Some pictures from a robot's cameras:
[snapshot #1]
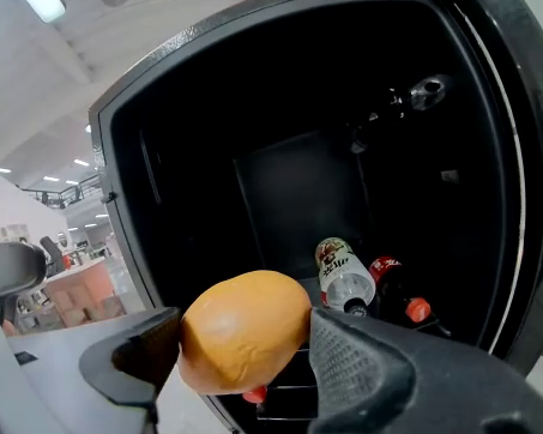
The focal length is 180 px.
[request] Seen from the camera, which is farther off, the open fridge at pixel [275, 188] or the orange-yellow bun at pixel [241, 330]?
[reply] the open fridge
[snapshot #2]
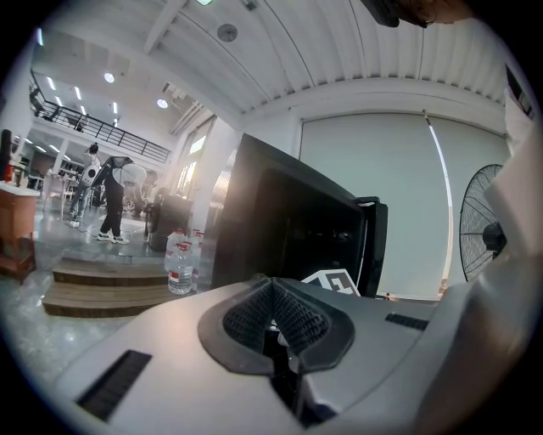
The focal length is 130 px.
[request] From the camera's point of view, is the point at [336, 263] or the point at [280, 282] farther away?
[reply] the point at [336, 263]
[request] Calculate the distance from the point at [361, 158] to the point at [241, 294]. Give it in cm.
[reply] 182.1 cm
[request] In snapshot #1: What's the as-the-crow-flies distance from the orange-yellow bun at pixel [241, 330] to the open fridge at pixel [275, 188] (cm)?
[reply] 35.6 cm
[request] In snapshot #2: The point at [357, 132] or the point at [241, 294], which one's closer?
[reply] the point at [241, 294]
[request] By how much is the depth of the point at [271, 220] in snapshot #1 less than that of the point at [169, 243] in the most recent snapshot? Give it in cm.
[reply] 86.7 cm
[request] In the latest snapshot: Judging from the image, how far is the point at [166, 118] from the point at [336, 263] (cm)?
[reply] 751.0 cm
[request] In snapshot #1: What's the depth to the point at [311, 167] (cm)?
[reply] 40.0 cm
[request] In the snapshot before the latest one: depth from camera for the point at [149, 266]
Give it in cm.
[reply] 14.5 cm
